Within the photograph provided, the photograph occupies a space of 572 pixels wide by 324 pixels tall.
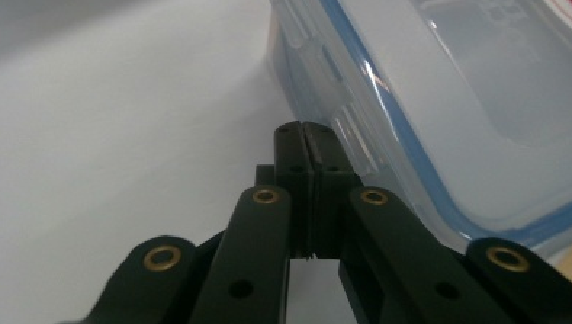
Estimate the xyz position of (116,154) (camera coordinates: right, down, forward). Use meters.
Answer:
(-0.071, -0.003, 0.130)

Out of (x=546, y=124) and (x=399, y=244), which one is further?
(x=546, y=124)

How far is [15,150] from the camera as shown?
0.12 m

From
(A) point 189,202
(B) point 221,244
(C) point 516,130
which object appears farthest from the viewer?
(C) point 516,130

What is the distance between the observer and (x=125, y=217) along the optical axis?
0.401 feet

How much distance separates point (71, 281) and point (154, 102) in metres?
0.08

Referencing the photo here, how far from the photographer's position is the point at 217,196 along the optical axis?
0.430 feet

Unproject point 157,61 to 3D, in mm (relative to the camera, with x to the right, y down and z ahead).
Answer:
(-61, -48, 147)

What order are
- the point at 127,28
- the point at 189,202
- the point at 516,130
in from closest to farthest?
1. the point at 189,202
2. the point at 127,28
3. the point at 516,130

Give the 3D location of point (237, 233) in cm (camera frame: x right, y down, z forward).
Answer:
(-1.0, 1.5, 6.5)

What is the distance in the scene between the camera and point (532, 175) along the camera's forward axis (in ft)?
0.53

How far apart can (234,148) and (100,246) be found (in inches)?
2.52

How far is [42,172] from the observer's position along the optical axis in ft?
0.40

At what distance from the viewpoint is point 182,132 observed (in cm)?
13.8

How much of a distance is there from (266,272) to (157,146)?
97 millimetres

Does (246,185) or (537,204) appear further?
(537,204)

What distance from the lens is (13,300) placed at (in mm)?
107

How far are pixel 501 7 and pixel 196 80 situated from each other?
0.20m

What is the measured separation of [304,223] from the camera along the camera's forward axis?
8.6 centimetres

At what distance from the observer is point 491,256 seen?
0.06 metres

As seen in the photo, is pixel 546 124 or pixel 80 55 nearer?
pixel 80 55

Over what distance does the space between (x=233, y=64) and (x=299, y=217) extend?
3.82 inches

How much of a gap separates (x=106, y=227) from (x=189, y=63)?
8.2 centimetres
